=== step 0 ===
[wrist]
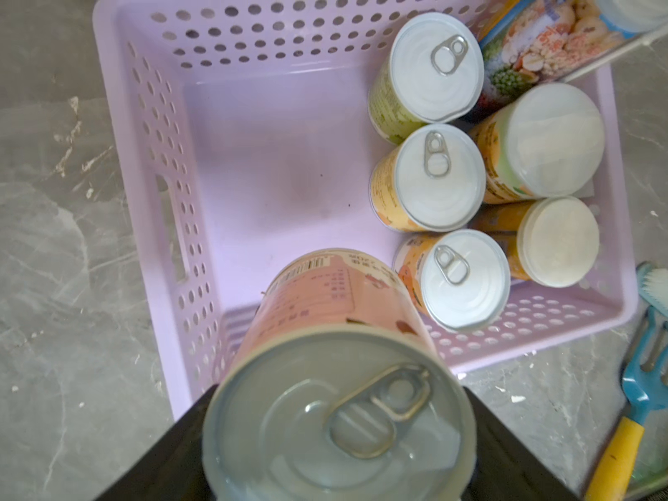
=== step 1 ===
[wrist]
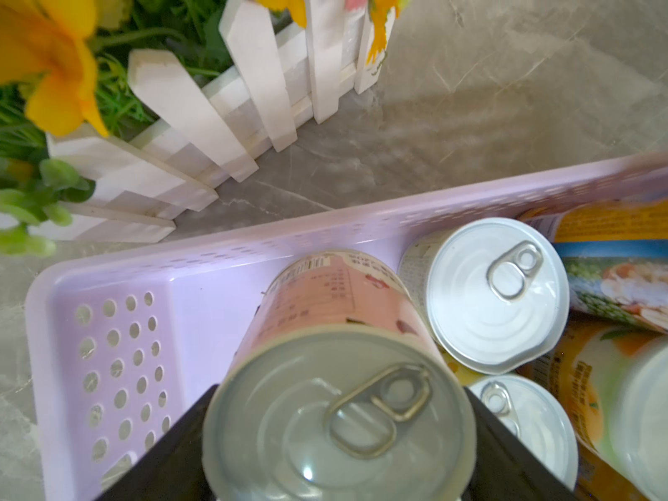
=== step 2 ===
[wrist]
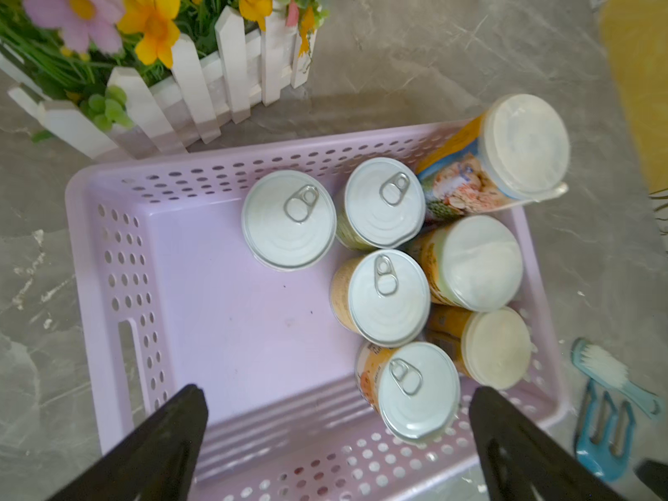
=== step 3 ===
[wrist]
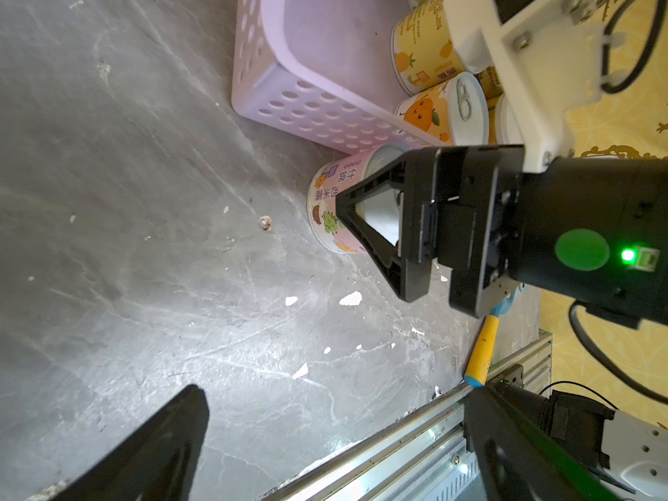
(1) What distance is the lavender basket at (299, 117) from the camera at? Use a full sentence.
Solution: The distance from the camera to the lavender basket at (299, 117) is 17.1 cm.
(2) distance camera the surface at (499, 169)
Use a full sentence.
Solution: The distance from the camera to the surface at (499, 169) is 10.4 cm.
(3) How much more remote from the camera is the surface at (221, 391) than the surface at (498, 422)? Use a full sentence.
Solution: The distance from the camera to the surface at (221, 391) exceeds that to the surface at (498, 422) by 10.7 cm.
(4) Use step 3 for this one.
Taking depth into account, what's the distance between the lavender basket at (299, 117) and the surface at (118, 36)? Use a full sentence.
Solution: The lavender basket at (299, 117) and the surface at (118, 36) are 10.0 cm apart.
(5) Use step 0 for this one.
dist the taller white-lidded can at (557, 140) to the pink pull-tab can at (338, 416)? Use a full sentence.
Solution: The distance of the taller white-lidded can at (557, 140) from the pink pull-tab can at (338, 416) is about 22.8 cm.
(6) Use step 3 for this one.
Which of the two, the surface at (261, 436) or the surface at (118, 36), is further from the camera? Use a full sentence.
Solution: Seen from the camera, of the surface at (261, 436) and the surface at (118, 36) the further one is the surface at (261, 436).
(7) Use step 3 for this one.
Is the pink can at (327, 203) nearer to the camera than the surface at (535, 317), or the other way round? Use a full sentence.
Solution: From the camera's viewpoint, the closer of the surface at (535, 317) and the pink can at (327, 203) is the pink can at (327, 203).
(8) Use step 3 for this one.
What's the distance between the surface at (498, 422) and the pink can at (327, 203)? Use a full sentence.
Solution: From the surface at (498, 422) to the pink can at (327, 203) it is 15.2 cm.
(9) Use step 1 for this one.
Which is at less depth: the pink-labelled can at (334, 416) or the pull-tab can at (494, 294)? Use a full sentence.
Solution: In the depth comparison of the pink-labelled can at (334, 416) and the pull-tab can at (494, 294), the closer one is the pink-labelled can.
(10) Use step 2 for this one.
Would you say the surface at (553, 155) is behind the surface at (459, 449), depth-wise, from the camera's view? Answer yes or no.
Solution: No
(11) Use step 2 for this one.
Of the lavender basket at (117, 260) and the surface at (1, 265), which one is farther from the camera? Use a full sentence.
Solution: Of the surface at (1, 265) and the lavender basket at (117, 260), the more remote from the camera is the surface at (1, 265).
